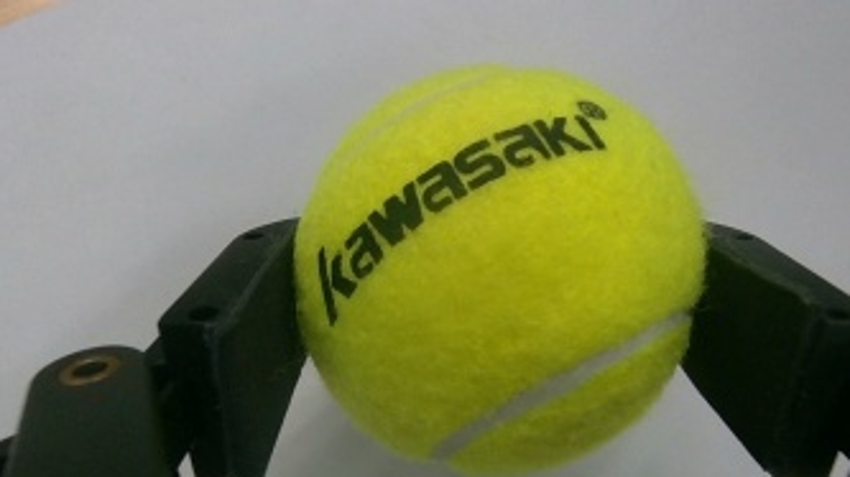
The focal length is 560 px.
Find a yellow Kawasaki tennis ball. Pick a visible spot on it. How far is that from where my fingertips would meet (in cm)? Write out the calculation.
Where the fingertips would meet: at (478, 282), depth ≈ 10.8 cm
Yellow Kawasaki tennis ball: at (501, 241), depth ≈ 5.9 cm
Ahead = object depth - fingertip depth = 5.9 - 10.8 = -4.9 cm
Right of the fingertips ≈ 0.0 cm
Down from the fingertips ≈ -0.2 cm
Straight-line distance = sqrt(ahead^2 + right^2 + down^2) = sqrt((-4.9)^2 + 0.0^2 + (-0.2)^2) = 4.9 cm
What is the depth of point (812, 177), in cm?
18.5
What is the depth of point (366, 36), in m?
0.19
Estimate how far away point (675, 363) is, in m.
0.08
